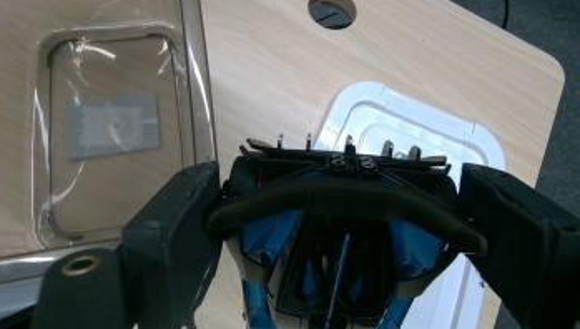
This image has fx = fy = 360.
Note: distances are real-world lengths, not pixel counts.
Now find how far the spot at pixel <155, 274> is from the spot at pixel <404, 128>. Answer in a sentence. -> The estimated distance from the spot at pixel <155, 274> to the spot at pixel <404, 128> is 29.0 centimeters.
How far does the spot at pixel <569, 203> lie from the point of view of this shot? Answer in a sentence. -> The estimated depth of the spot at pixel <569, 203> from the camera is 100.1 centimeters.
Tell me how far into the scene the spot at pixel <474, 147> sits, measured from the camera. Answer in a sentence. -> The distance from the camera to the spot at pixel <474, 147> is 32.1 centimeters.
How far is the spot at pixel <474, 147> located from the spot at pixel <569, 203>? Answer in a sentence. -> A straight line from the spot at pixel <474, 147> to the spot at pixel <569, 203> would be 94.4 centimeters long.
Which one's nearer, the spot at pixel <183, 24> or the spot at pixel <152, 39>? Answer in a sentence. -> The spot at pixel <183, 24> and the spot at pixel <152, 39> differ in depth, and the closer of them is the spot at pixel <183, 24>.
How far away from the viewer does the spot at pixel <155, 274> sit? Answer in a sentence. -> The spot at pixel <155, 274> is at a depth of 6.7 centimeters.
